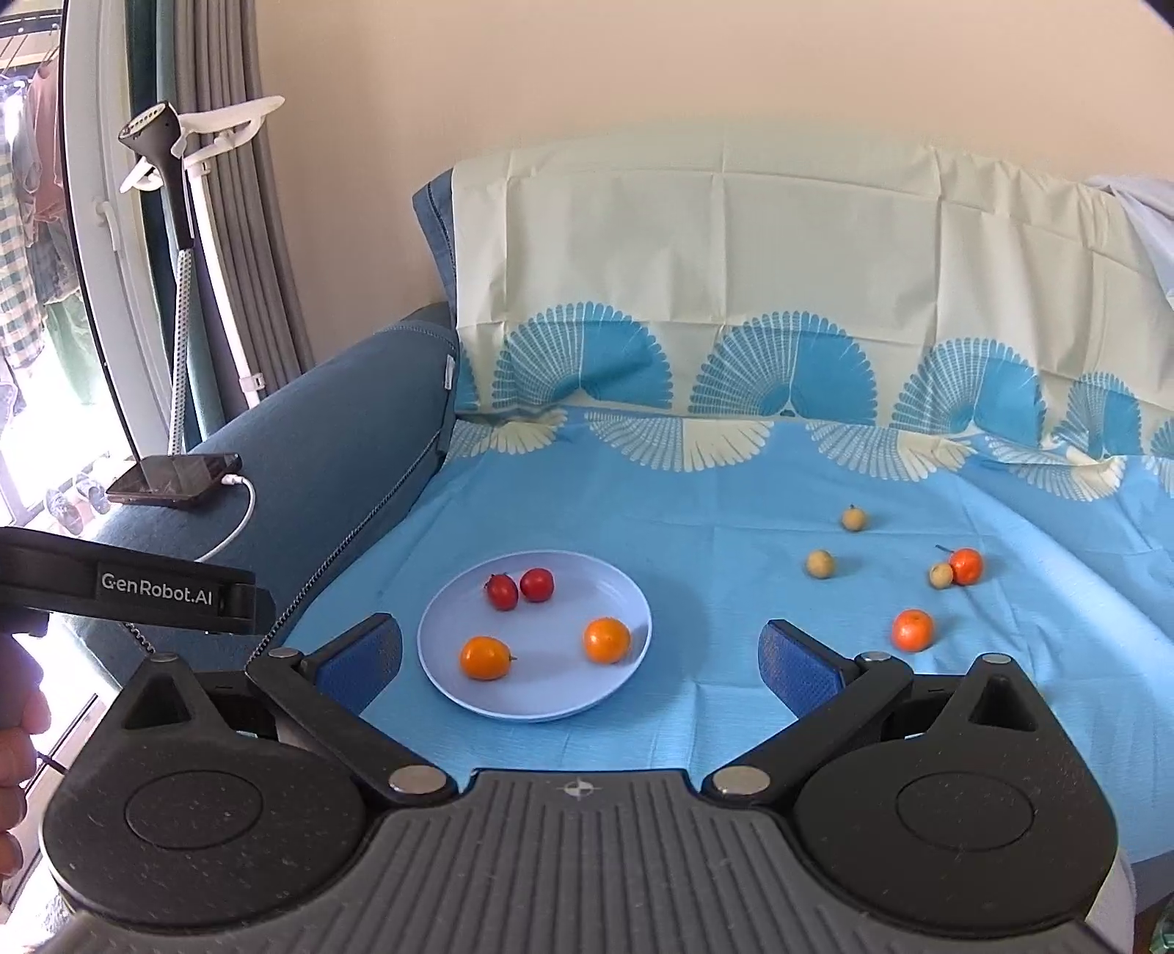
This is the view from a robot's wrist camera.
What is the true 3D distance from the garment steamer stand @ (226, 127) to the plate @ (552, 680) in centimeters? Number only. 87.3
Camera distance of the garment steamer stand @ (226, 127) in centimeters? Number only. 55.6
Width across the plate @ (552, 680), please. In centimeters, please. Number only. 19.5
the orange fruit @ (605, 637), width
In centimeters, please. Number only. 3.8
depth from camera for the orange fruit @ (605, 637)
In centimeters, please. Number only. 41.9
